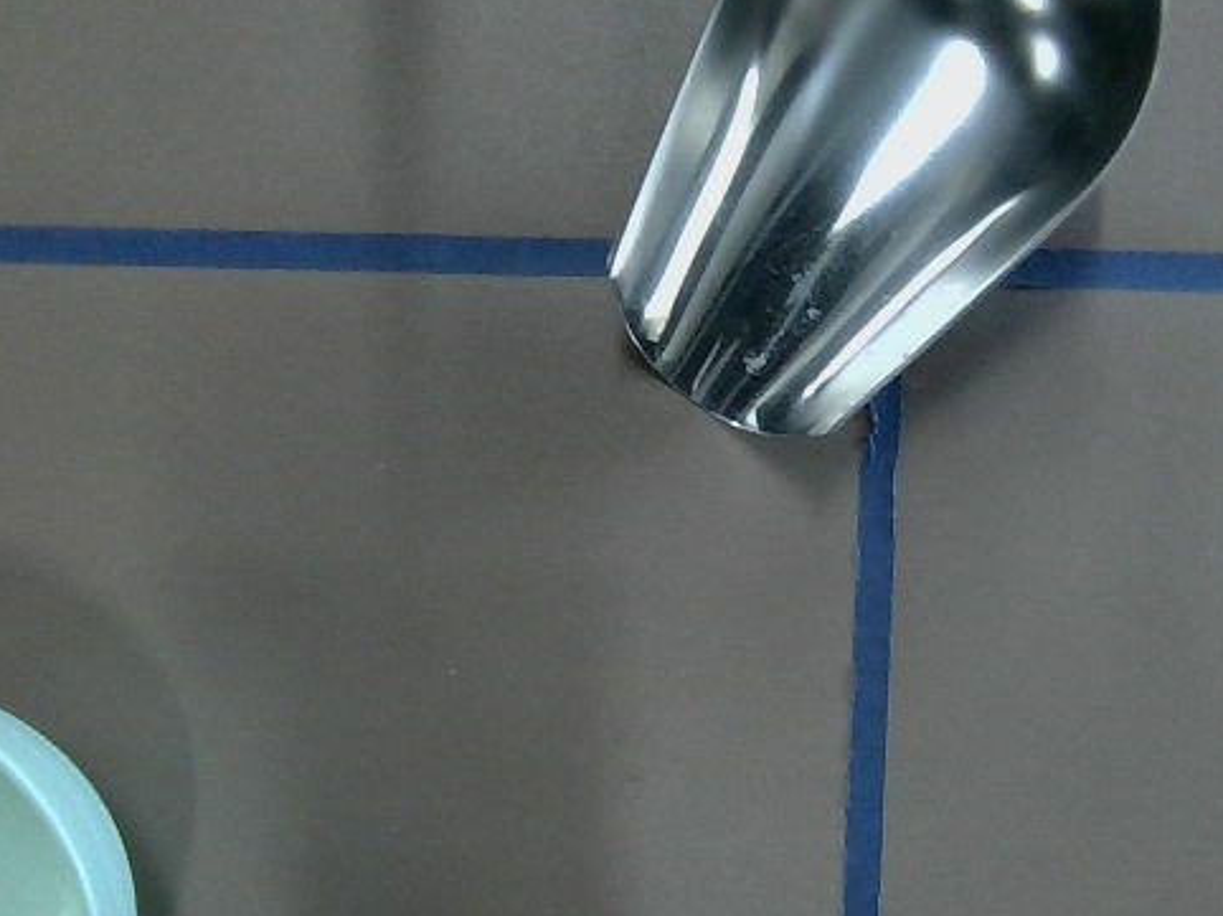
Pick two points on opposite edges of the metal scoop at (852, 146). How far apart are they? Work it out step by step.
Physical size: about 9.2 cm
Opposite edges: (686, 76), (1048, 230)
Size in pixels = sqrt((1048 - 686)^2 + (230 - 76)^2) = 393 px
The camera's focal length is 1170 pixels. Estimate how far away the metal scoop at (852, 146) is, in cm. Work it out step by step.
Distance = focal length * physical size / size in pixels = 1170 * 9.2 / 393 = 27.4 cm
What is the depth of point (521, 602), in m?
0.315
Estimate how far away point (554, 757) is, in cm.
31.8
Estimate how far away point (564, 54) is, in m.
0.305
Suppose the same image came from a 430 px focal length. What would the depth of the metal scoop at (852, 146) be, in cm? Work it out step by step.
Distance = focal length * physical size / size in pixels = 430 * 9.2 / 393 = 10.1 cm
